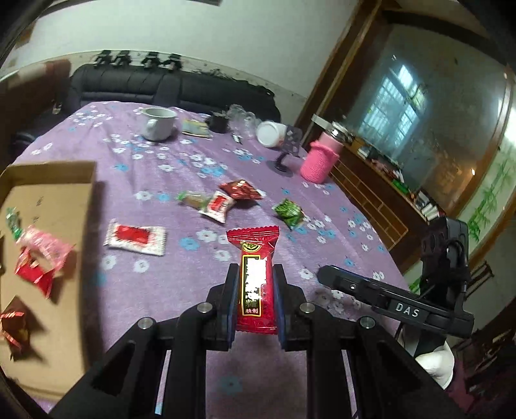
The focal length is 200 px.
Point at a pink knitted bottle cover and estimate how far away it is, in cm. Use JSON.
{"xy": [321, 157], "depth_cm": 49.6}
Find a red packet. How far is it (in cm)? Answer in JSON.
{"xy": [257, 243], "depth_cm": 12.3}
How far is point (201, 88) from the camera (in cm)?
119.6
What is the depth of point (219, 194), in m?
0.32
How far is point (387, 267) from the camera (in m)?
0.38
